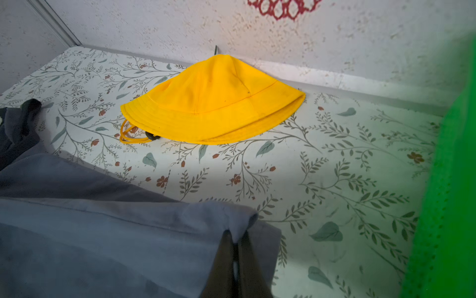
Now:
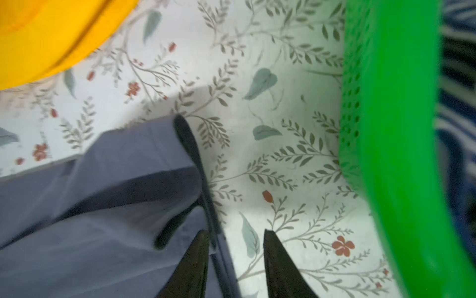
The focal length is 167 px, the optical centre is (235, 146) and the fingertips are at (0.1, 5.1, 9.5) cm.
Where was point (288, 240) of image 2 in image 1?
out of view
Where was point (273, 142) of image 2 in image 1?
[323, 290]
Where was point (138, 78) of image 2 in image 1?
[242, 175]
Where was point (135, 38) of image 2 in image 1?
[252, 150]
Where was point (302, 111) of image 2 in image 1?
[357, 279]
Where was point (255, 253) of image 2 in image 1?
out of view
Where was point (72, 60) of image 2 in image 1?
[211, 142]
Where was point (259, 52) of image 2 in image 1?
[334, 209]
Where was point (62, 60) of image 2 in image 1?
[206, 140]
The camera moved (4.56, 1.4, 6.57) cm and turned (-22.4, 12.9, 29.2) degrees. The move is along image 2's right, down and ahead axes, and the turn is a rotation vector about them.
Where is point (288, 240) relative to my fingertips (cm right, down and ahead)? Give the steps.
Same point in image 1: out of view, so can't triangulate
Estimated depth ≈ 13.0 cm
Right of the camera ≈ 4.2 cm
Down from the camera ≈ 6.8 cm
From the fingertips = (right, down, depth) - fingertips = (4.2, 6.8, 13.0) - (0.1, 5.1, 9.5) = (4.1, 1.7, 3.5) cm
Between the fingers? no
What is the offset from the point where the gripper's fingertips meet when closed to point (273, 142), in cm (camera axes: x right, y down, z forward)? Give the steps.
Same point in image 1: (323, 290)
Lens distortion: small, but non-square pixels can throw off triangulation
Estimated depth ≈ 13.8 cm
Right of the camera = (x - centre x) × depth / focal length = (273 - 235) × 13.8 / 167 = 3.1 cm
Down from the camera = (y - centre y) × depth / focal length = (142 - 146) × 13.8 / 167 = -0.3 cm
From the fingertips = (right, down, depth) - fingertips = (3.1, -0.3, 13.8) - (0.1, 5.1, 9.5) = (3.0, -5.4, 4.3) cm
Between the fingers? no
